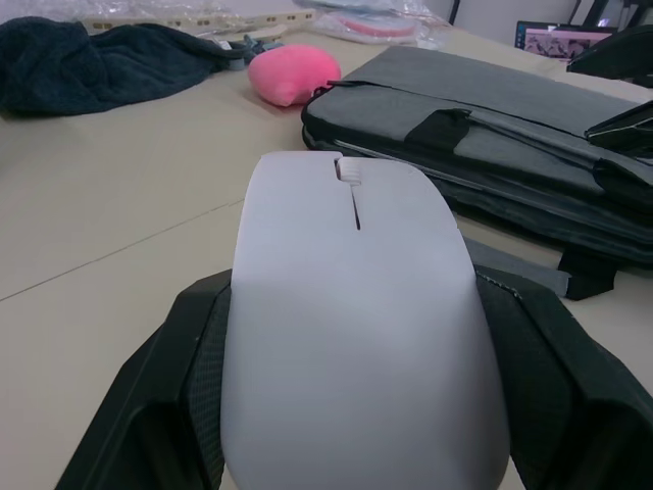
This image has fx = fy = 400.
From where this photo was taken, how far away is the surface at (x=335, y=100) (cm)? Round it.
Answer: I'd estimate 37cm.
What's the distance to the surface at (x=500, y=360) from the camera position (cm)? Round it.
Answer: 7cm, roughly.
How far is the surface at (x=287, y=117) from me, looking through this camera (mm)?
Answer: It's about 437mm away.
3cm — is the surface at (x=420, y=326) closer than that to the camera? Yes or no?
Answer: No
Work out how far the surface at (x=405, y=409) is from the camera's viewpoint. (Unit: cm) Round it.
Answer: Looks like 7cm.
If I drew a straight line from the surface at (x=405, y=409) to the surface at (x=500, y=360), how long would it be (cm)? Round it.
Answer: It's about 2cm.
